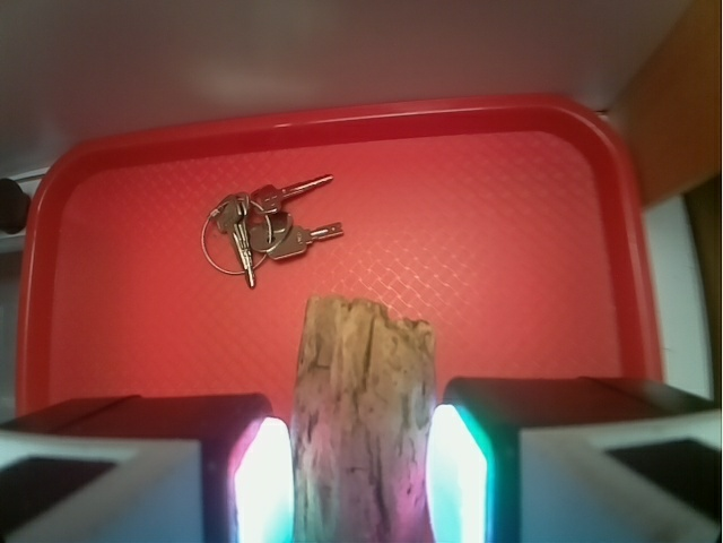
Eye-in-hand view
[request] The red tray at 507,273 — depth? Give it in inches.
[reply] 9.1 inches.
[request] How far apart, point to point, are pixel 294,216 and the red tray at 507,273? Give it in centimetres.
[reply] 14.3 centimetres.
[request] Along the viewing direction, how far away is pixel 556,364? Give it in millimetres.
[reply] 219 millimetres.
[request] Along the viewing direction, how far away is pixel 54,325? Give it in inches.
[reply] 10.2 inches.
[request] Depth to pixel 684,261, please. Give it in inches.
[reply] 8.8 inches.
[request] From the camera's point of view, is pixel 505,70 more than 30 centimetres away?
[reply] No.
